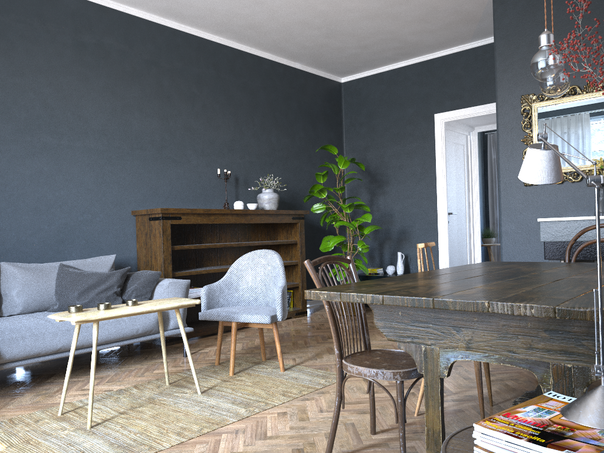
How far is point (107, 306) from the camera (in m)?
2.80
